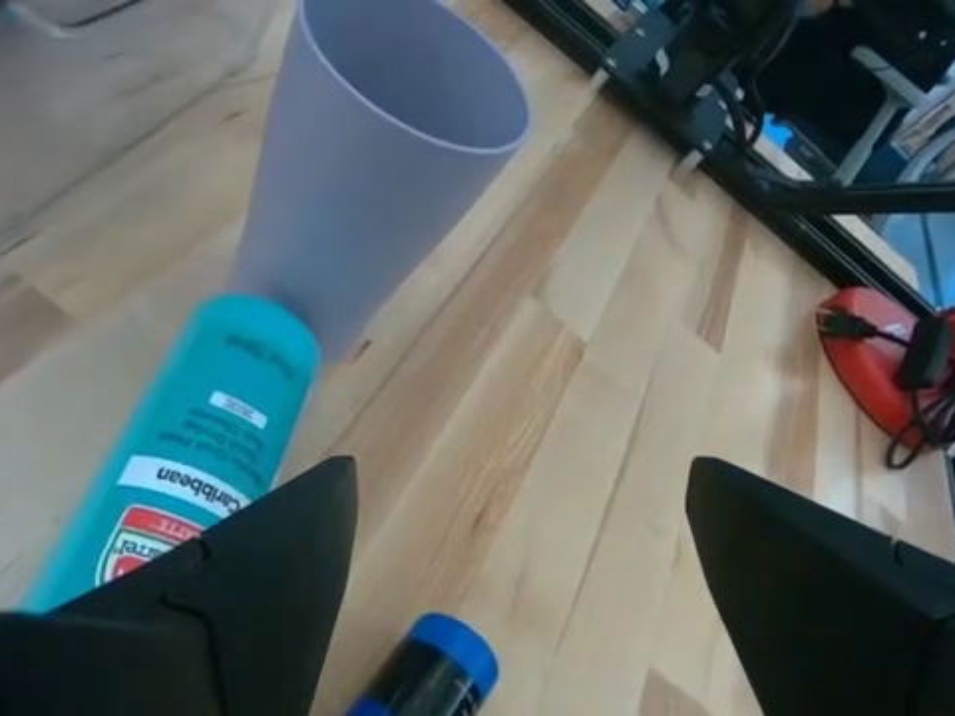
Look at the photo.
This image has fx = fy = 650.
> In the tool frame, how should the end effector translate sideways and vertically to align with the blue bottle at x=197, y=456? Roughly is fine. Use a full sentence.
To center the blue bottle at x=197, y=456 on the tool axis, the gripper moves 0.09 m to the left and 0.03 m down.
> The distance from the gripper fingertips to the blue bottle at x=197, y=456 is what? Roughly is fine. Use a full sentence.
Measured at the fingertips, my distance to the blue bottle at x=197, y=456 is 0.11 m.
